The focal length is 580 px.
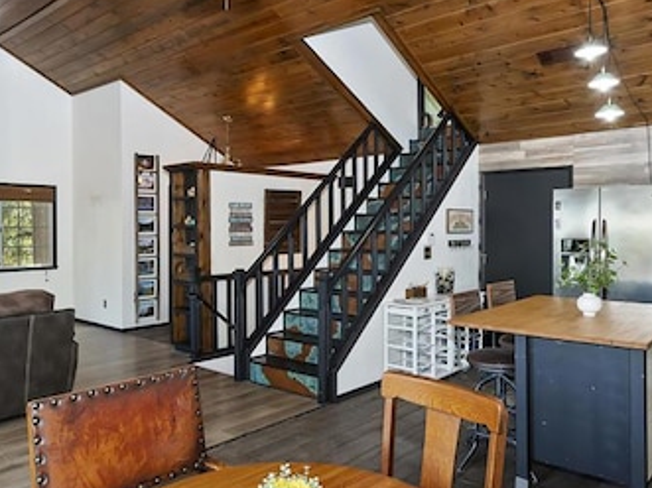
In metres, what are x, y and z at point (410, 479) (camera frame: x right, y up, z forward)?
(0.49, -1.36, 3.38)

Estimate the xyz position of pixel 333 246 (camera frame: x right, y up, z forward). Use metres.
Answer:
(0.09, -0.03, 6.72)

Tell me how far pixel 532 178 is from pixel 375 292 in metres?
2.32

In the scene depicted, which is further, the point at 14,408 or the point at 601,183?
the point at 601,183

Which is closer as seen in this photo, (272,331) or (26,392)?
(26,392)

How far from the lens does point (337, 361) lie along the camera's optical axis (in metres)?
4.96

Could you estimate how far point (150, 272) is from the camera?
831 cm

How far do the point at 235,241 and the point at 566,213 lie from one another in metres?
4.38

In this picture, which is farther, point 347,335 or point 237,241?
point 237,241

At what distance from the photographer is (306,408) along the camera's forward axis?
470 cm

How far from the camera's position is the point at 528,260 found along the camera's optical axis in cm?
643

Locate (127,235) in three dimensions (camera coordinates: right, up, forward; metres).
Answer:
(-2.75, 0.13, 8.03)

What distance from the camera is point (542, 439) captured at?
329 centimetres

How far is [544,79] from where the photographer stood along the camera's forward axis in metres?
5.11

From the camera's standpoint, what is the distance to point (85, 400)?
1720 mm

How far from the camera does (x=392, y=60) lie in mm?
6860

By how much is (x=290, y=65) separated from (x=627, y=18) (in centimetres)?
340

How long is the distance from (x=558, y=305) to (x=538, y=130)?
2.62 metres

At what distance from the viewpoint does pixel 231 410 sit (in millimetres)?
4653

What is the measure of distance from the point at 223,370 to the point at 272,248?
1.35 metres

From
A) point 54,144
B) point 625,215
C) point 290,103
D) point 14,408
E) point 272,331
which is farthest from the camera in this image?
point 54,144

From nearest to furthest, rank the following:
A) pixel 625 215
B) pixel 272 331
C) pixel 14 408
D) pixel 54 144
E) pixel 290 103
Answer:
pixel 14 408
pixel 625 215
pixel 272 331
pixel 290 103
pixel 54 144

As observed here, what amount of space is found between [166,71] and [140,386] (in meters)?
6.20
